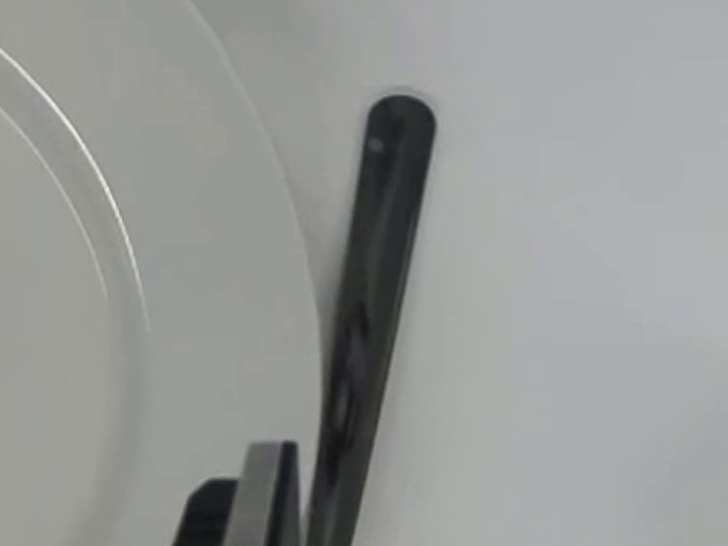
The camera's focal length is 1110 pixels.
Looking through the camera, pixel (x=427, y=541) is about 26.6 cm away.
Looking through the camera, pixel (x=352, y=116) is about 25.9 cm away.
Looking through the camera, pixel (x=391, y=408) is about 26.4 cm away.
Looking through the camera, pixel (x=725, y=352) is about 26.3 cm away.
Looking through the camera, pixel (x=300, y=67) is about 25.8 cm away.
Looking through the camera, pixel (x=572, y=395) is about 26.4 cm away.
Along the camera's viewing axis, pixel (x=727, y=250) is 26.1 cm out.
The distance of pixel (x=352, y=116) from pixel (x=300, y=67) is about 1.6 cm.
